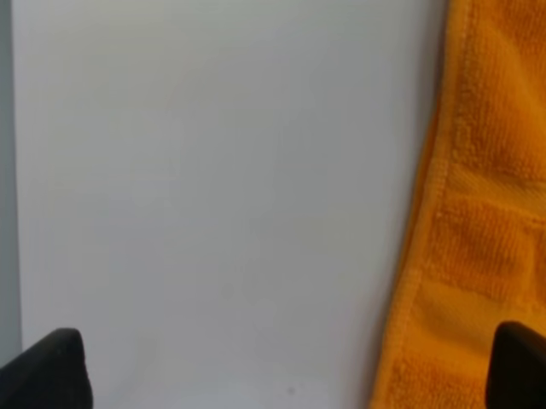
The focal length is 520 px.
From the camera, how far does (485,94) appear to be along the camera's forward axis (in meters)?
0.151

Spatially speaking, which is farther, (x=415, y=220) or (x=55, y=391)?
(x=415, y=220)

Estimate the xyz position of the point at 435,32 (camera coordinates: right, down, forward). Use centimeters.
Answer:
(4.9, -5.3, 16.1)

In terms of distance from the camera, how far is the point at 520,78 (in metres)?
0.154

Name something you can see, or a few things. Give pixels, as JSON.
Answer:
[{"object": "stitched border band", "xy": [478, 231]}]

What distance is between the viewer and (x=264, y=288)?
17.4 centimetres

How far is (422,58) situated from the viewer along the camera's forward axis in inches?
6.40

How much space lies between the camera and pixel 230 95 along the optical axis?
0.544ft

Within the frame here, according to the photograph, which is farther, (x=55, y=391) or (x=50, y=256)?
(x=50, y=256)

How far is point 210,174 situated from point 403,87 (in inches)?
2.65

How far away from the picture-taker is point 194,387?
0.593 ft

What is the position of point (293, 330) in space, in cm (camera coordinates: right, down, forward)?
(0.6, 4.2, 17.7)

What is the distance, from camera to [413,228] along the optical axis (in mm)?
163

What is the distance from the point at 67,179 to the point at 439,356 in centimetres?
13.1

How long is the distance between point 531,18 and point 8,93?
0.163m

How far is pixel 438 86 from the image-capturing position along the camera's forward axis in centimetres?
16.4
